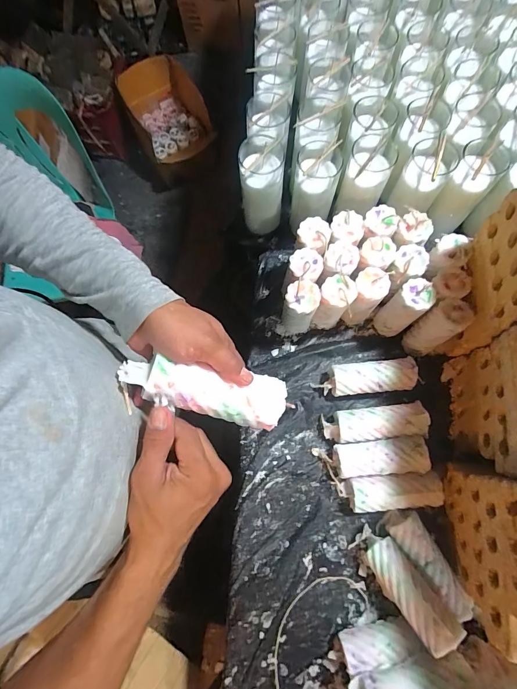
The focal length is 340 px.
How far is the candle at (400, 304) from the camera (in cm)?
56.3
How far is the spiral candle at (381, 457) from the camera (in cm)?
55.1
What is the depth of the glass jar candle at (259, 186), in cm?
59.9
